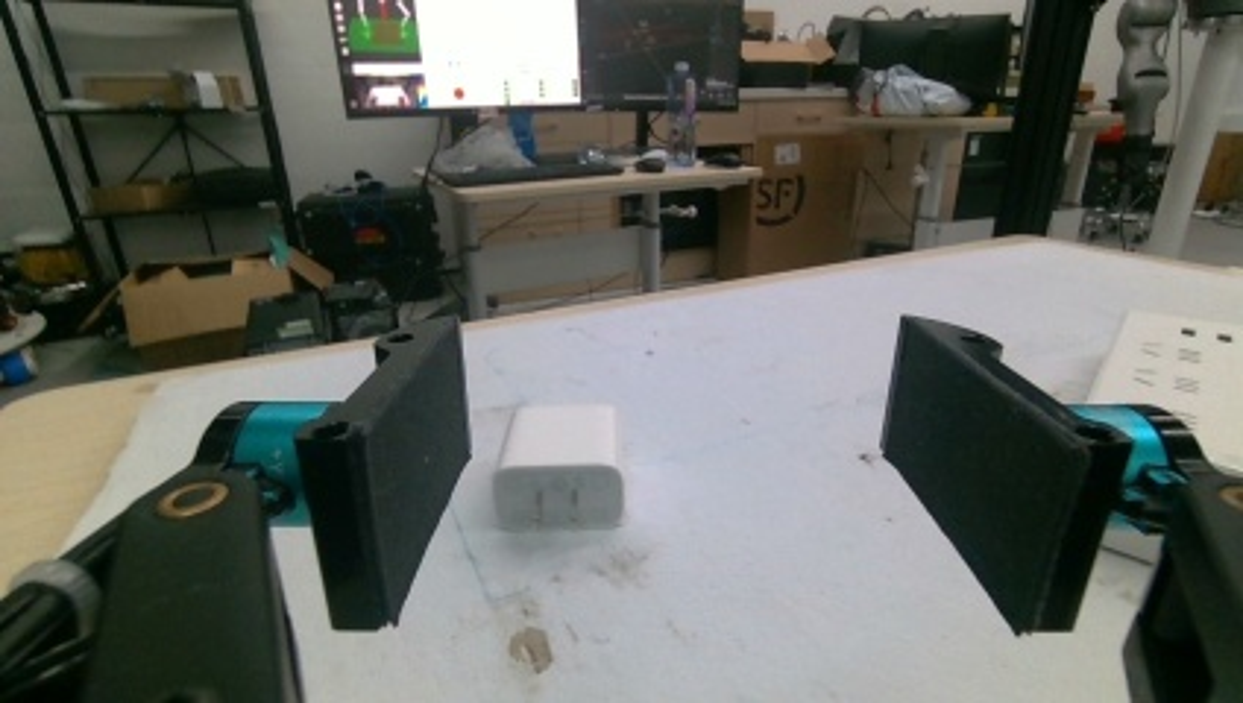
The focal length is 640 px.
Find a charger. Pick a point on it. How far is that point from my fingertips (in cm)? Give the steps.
Where the fingertips would meet: pixel (676, 393), depth ≈ 11.4 cm
Charger: pixel (561, 467), depth ≈ 22.5 cm
Forward = object depth − fingertip depth = 22.5 − 11.4 = 11.1 cm
Right of the fingertips ≈ -3.1 cm
Down from the fingertips ≈ 3.3 cm
Total distance = √(forward² + right² + down²) = √(11.1² + (-3.1)² + 3.3²) = 12.0 cm
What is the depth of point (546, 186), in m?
1.458
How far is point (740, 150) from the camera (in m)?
2.646
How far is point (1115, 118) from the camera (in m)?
2.084
